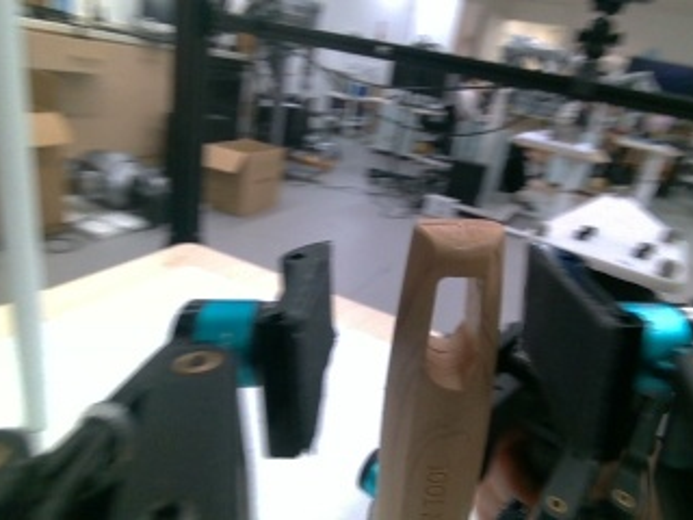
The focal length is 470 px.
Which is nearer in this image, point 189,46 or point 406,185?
point 189,46

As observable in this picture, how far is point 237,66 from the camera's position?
134.72 inches

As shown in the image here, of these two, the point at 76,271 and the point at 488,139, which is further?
the point at 488,139

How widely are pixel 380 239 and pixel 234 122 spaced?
5.131 ft

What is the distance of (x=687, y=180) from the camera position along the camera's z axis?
4.355 m

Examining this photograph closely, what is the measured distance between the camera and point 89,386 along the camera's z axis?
0.419 m

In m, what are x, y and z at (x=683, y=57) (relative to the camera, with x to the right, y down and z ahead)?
(3.136, -1.889, 4.095)

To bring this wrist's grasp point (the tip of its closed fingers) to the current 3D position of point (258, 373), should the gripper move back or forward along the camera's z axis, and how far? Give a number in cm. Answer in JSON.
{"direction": "back", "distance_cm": 3.0}

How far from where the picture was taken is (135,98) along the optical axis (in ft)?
9.303

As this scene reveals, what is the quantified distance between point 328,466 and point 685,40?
5.297m

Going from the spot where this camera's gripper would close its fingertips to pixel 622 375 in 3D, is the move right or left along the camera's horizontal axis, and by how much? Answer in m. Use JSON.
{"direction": "right", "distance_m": 0.023}

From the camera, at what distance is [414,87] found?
11.725ft

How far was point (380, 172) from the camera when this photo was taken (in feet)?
12.875

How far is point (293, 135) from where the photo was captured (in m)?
3.735

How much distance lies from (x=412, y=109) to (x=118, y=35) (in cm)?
214.5

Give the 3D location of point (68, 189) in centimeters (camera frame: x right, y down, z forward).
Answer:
(-129.0, -32.9, 227.2)

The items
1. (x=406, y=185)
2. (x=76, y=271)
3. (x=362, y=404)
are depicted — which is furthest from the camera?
(x=406, y=185)

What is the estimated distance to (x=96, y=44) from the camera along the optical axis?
249.6 centimetres

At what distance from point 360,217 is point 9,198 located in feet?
9.114

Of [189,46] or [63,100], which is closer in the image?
[189,46]

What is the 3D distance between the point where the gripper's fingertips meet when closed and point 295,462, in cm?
32.3

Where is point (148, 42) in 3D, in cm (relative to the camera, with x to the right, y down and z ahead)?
(-114.8, -127.0, 280.1)

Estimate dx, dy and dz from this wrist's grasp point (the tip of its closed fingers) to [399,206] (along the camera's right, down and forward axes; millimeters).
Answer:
(381, -401, 3358)

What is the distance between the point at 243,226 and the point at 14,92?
232.3cm

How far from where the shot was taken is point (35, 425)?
365 mm

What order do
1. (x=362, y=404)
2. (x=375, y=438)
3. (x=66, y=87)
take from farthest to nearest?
(x=66, y=87), (x=362, y=404), (x=375, y=438)

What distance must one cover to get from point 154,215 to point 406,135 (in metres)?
2.302
